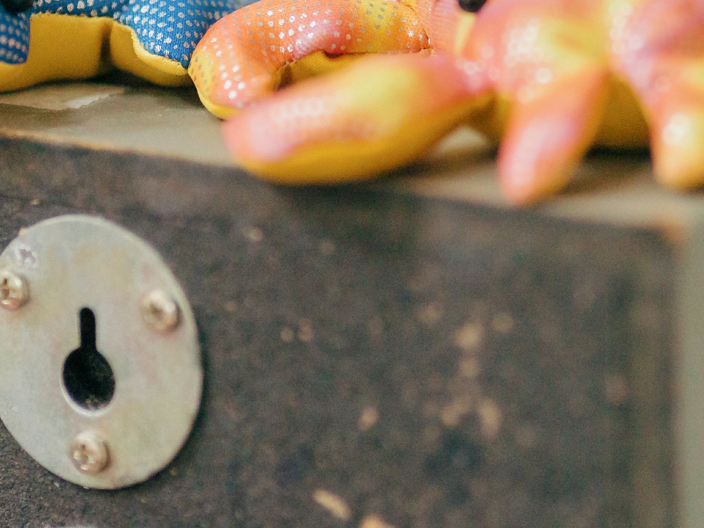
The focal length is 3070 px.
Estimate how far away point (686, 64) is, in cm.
46.5
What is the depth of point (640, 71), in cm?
46.5
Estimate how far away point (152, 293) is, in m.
0.492
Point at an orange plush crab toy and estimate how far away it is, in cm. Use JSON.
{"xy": [542, 61], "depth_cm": 46.9}
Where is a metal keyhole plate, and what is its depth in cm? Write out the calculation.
Location: (115, 330)
Edges: (49, 221), (132, 483)
Size in the image = √((132 − 49)² + (483 − 221)²) = 275 px
Actual size ≈ 4.5 cm
Distance = focal length × actual size ÷ size in the image = 3070 × 4.5 ÷ 275 = 50.2 cm
